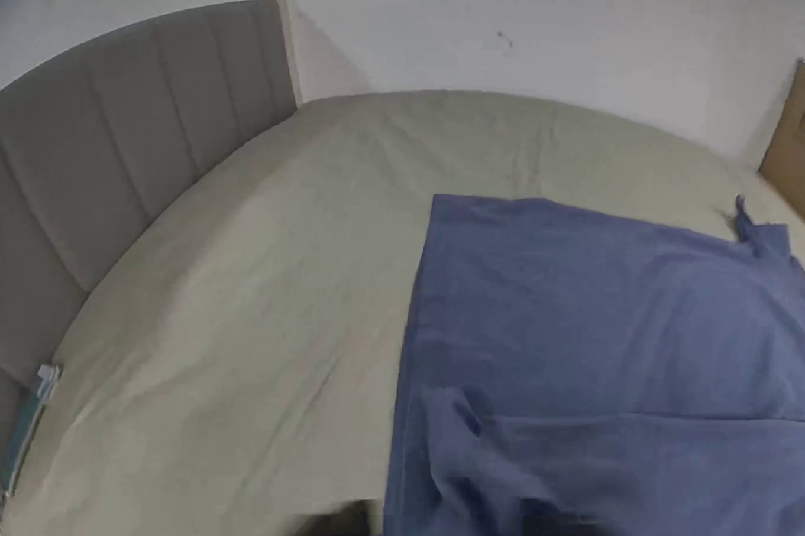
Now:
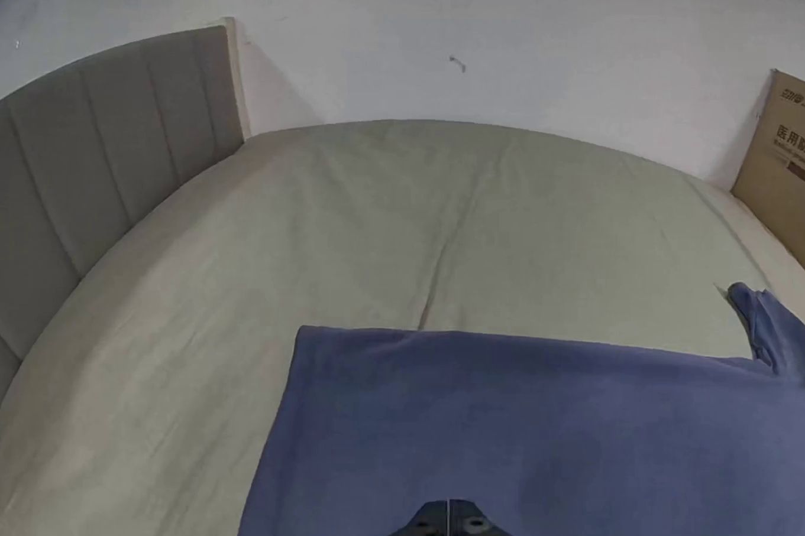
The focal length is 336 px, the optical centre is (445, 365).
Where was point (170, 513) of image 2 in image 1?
[309, 384]
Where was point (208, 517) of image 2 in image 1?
[355, 382]
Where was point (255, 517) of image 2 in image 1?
[406, 377]
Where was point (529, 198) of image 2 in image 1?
[585, 160]
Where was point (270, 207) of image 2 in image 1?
[355, 155]
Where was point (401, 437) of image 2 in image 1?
[524, 316]
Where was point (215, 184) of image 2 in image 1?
[285, 139]
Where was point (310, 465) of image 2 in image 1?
[452, 335]
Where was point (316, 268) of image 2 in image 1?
[420, 200]
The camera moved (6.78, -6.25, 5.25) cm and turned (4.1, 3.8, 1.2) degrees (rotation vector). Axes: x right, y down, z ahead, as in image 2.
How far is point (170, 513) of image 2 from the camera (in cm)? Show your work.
In image 1: (309, 384)
Lens distortion: too large to triangulate
Depth by eye ≈ 14.9 cm
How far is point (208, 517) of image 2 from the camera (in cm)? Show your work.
In image 1: (355, 382)
Lens distortion: too large to triangulate
Depth by eye ≈ 15.3 cm
